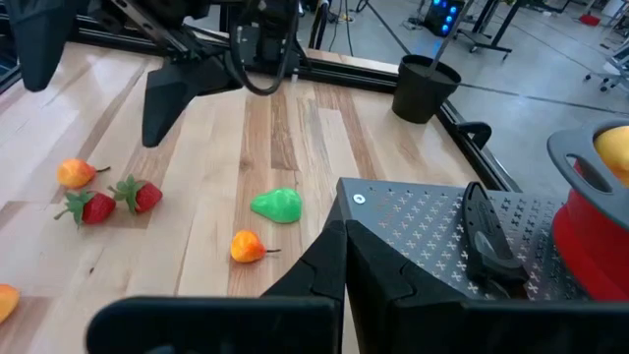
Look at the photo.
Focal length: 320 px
**For this photo, is the green fruit at (277, 205) or point (612, 161) closer to the camera?**
point (612, 161)

**farther from camera: point (319, 71) or point (493, 22)?**
point (493, 22)

**Need depth of point (45, 63) from the camera.**
15.5 cm

